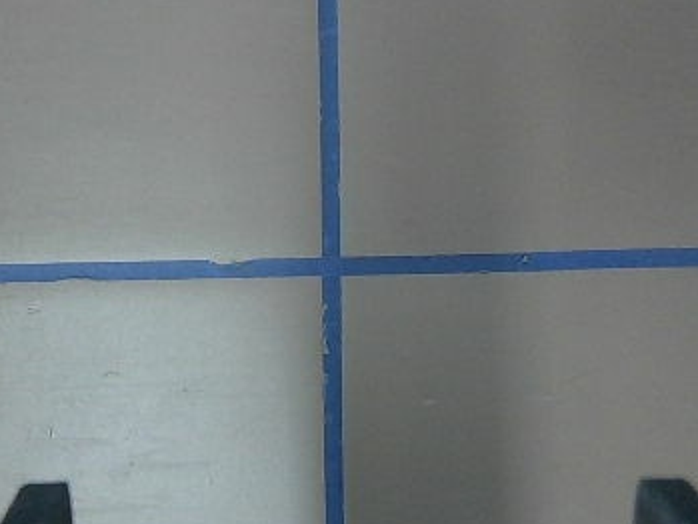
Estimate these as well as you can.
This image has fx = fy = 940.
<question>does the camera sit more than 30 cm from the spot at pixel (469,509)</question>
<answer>yes</answer>
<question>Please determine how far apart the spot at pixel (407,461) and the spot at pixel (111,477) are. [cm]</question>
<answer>15.8 cm</answer>
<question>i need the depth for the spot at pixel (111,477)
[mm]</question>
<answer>489 mm</answer>
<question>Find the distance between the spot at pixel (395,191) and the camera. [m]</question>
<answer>0.488 m</answer>
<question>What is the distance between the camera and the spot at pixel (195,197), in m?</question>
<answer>0.481 m</answer>
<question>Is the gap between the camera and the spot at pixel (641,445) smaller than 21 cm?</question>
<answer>no</answer>
